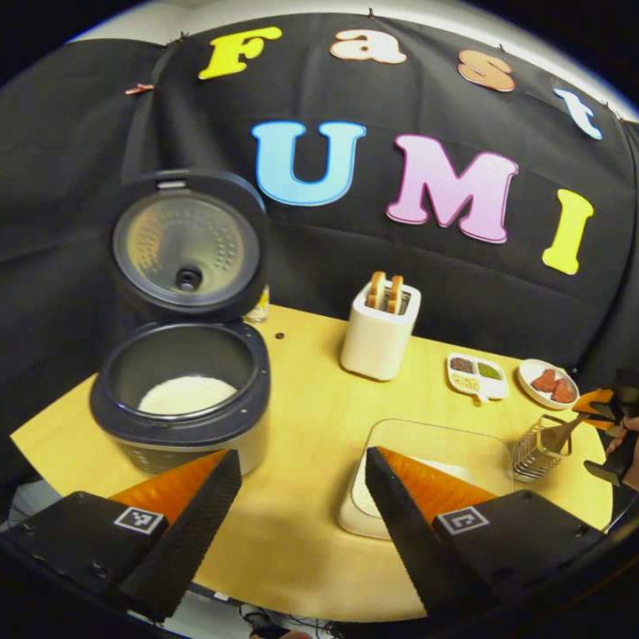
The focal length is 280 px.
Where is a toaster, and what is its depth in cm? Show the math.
Location: (376, 330)
Endpoints: (349, 319), (409, 338)
Apparent size = sqrt((409 - 349)^2 + (338 - 319)^2) = 63 px
Actual size ≈ 12.4 cm
Distance from the camera = focal length * actual size / apparent size = 280 * 12.4 / 63 = 55.1 cm
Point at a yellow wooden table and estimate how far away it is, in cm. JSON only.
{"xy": [303, 524], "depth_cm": 27.5}
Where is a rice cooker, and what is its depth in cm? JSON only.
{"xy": [185, 404], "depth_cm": 38.0}
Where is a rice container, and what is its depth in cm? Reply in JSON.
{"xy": [437, 444], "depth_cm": 34.4}
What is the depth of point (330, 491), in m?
0.330
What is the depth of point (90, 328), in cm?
79.9
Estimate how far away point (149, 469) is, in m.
0.262
